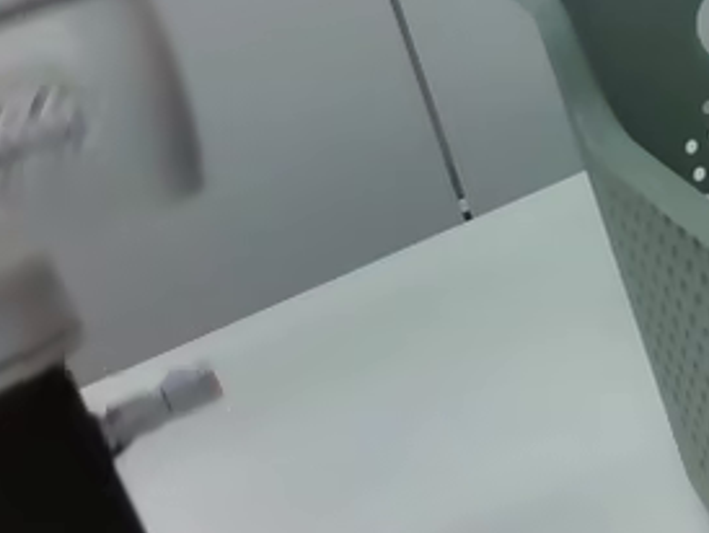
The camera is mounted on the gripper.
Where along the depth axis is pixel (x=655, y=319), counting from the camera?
Maybe 45.6 cm.
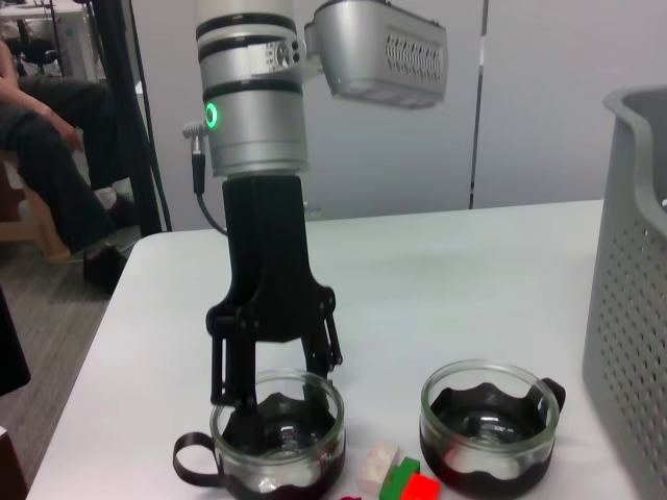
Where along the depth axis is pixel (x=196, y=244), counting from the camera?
Maybe 65.7 cm.
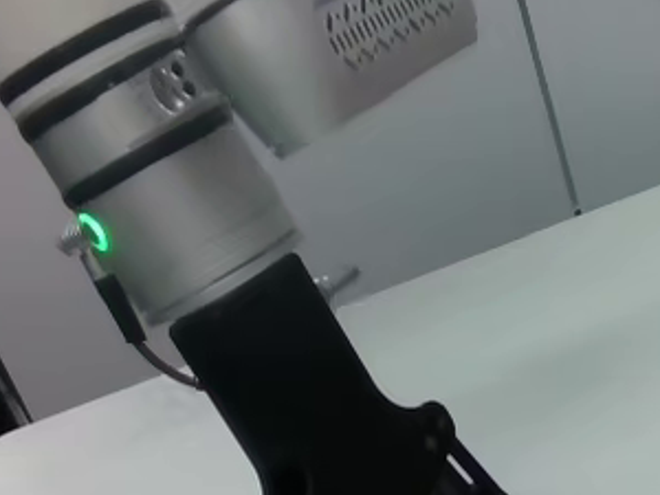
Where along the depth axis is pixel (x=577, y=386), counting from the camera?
Maybe 60.3 cm.
